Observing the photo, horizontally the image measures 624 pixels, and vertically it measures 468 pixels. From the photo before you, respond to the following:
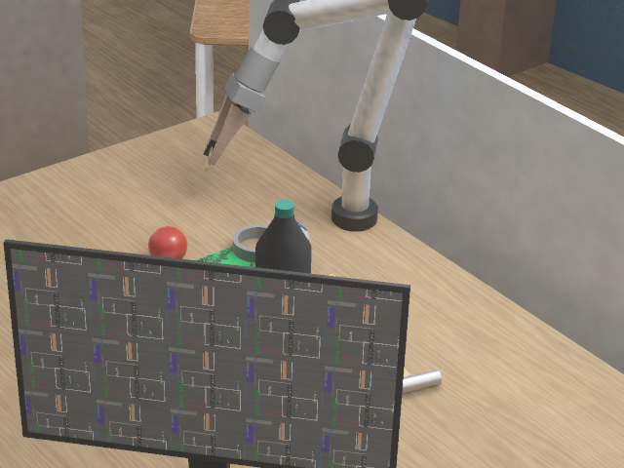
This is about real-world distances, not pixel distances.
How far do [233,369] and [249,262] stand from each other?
0.737m

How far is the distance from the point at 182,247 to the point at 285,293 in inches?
31.14

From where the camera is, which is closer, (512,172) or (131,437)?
(131,437)

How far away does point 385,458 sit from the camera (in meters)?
1.976

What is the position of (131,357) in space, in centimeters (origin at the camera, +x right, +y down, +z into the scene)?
(-24.3, 16.6, 195.4)

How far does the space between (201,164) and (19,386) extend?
40.80 inches

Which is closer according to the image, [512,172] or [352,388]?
[352,388]

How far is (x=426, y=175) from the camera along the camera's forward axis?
9.196ft

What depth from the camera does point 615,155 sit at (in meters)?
2.384

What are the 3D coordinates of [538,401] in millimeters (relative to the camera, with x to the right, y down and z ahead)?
(366, 270, 2348)

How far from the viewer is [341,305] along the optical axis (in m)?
1.855

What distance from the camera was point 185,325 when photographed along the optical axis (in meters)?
1.911

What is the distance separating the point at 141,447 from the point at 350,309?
1.296 ft

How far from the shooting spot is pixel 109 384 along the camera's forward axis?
6.514ft

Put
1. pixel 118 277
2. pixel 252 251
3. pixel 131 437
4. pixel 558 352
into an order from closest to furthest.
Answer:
pixel 118 277 < pixel 131 437 < pixel 558 352 < pixel 252 251

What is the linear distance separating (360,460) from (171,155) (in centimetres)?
117.3

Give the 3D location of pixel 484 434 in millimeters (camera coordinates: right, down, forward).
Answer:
(269, 313, 2275)

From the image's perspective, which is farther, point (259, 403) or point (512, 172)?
point (512, 172)

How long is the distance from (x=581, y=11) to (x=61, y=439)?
334.7 centimetres

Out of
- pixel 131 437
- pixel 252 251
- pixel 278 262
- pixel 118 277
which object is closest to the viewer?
pixel 118 277

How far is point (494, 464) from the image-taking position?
7.267 feet

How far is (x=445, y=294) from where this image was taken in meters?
2.597

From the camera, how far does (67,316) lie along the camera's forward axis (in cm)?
193.5
